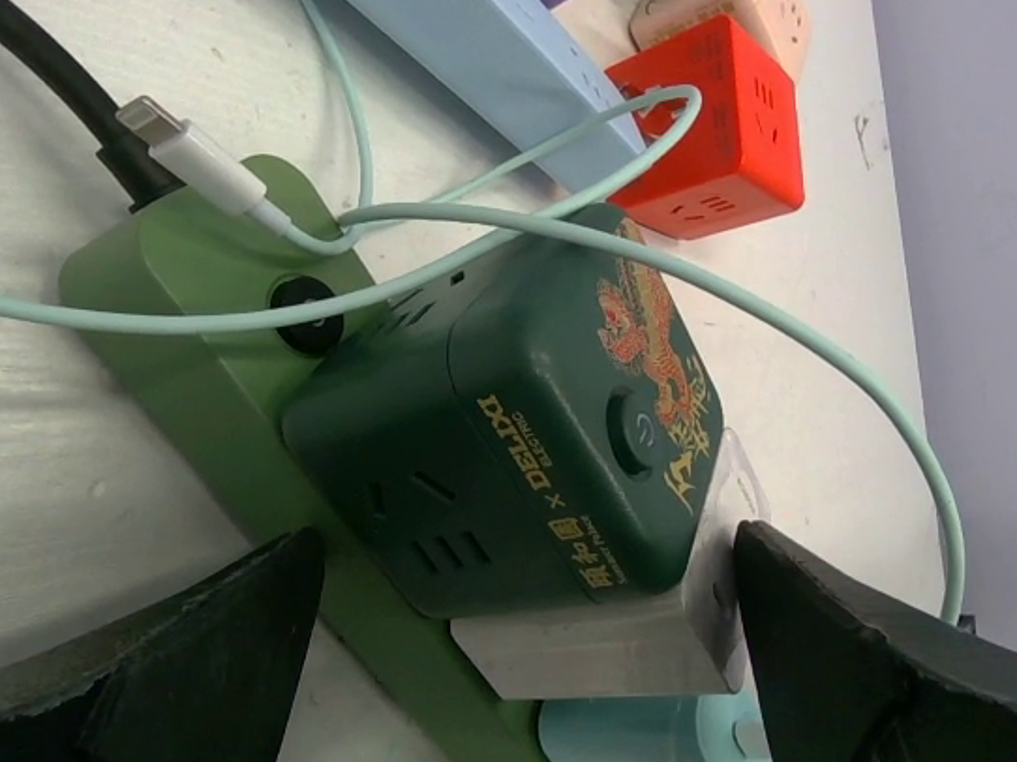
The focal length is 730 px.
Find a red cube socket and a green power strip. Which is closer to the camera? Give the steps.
Red cube socket: pixel (732, 175), depth ≈ 25.6 cm
Green power strip: pixel (214, 393), depth ≈ 13.4 cm
Compare the depths: 13.4 < 25.6
Answer: green power strip
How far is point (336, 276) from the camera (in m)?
0.151
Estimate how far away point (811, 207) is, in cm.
47.1
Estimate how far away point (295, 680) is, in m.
0.133
